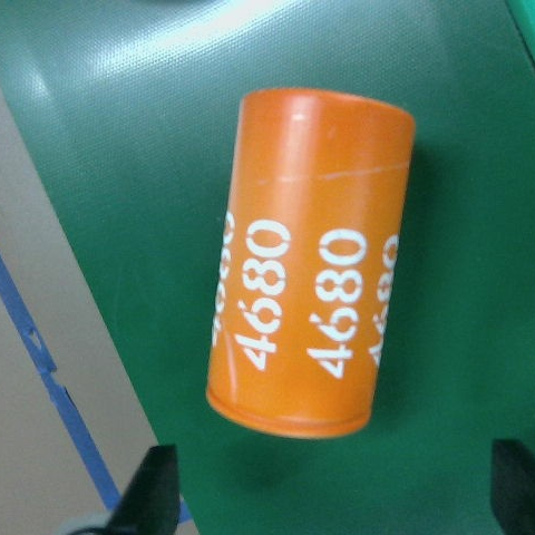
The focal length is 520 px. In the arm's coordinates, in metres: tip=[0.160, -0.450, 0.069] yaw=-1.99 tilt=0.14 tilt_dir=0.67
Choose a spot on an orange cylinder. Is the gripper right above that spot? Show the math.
Orange cylinder: pixel (321, 156)
Spot straight below the gripper: (332, 448)
Gap right in the image ≈ 0.001 m
Gap up in the image ≈ 0.085 m
Image right, in the arm's axes = (cos(yaw), sin(yaw)) = (cos(-1.99), sin(-1.99)) = (-0.407, -0.913)
Image up, in the arm's axes = (-sin(yaw), cos(yaw)) = (0.913, -0.407)
Move = gap right · image right + gap up · image up = 0.001 · (-0.407, -0.913) + 0.085 · (0.913, -0.407) = (0.077, -0.036) m
Goal = tip + move = (0.160, -0.450) + (0.077, -0.036) = (0.237, -0.486) m
Length of the move = √(0.077² + (-0.036)²) = 0.085 m
Lined up (within 0.02 m)? 0.085 ≥ 0.02, so no
